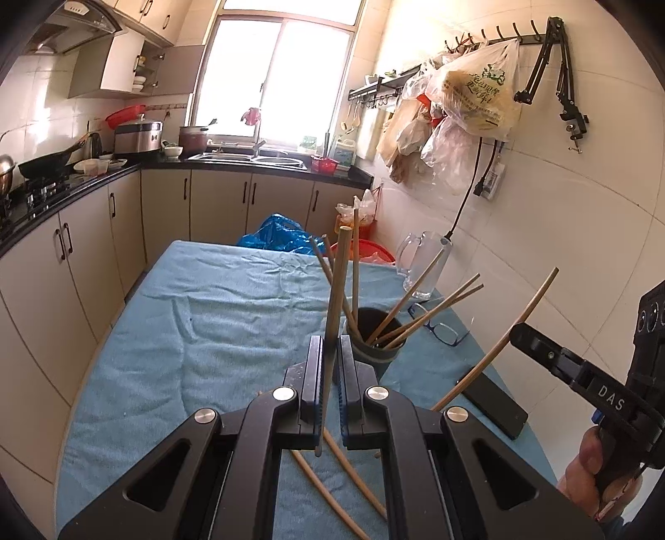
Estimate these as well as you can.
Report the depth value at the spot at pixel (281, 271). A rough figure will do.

It's 0.56m away.

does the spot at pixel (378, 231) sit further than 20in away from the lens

Yes.

